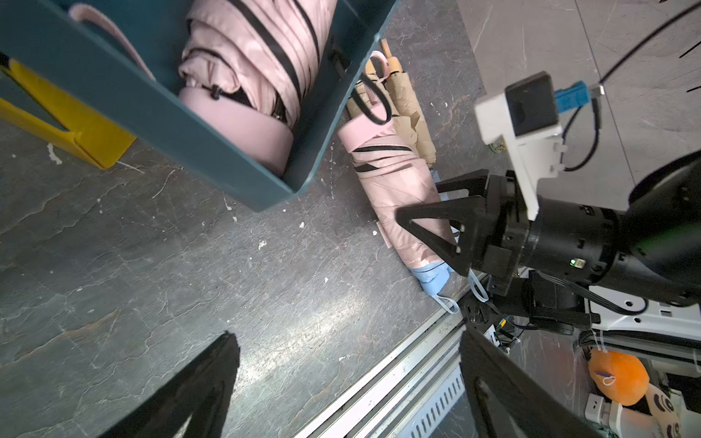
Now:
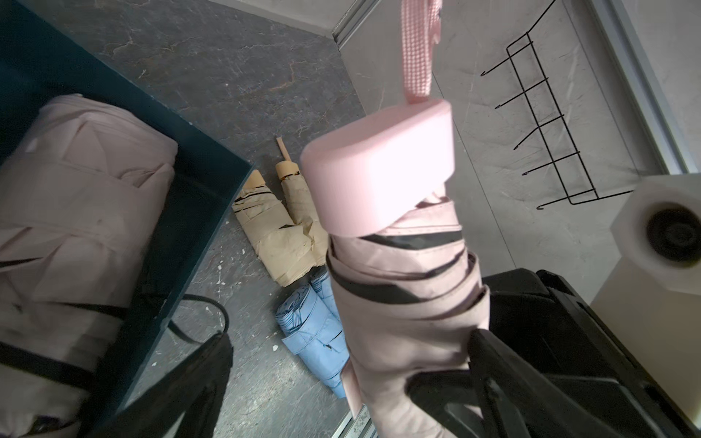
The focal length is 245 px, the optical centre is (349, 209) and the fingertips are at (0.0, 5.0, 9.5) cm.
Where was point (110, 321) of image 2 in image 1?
[316, 60]
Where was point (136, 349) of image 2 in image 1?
[330, 97]
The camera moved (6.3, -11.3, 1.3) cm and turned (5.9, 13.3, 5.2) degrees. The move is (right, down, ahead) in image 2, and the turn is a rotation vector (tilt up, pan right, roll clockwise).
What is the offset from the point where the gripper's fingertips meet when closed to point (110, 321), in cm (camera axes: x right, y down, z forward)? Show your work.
Same point in image 1: (316, 60)
Lens distortion: small, but non-square pixels can throw off triangulation
Estimated depth: about 12.2 cm
Right of the camera: about -11.9 cm
Down from the camera: about 5.2 cm
Offset = (right, down, depth) - fingertips = (-11.9, 5.2, 12.2) - (0.0, 5.0, 9.5) = (-11.9, 0.2, 2.7) cm
Is that point where the fingertips would close? no
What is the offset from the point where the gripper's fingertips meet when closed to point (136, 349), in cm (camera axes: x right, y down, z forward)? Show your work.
Same point in image 1: (330, 97)
Lens distortion: small, but non-square pixels can throw off triangulation
Estimated depth: about 13.2 cm
Right of the camera: about -11.5 cm
Down from the camera: about 7.1 cm
Offset = (right, down, depth) - fingertips = (-11.5, 7.1, 13.2) - (0.0, 5.0, 9.5) = (-11.5, 2.1, 3.7) cm
Is that point where the fingertips would close? no
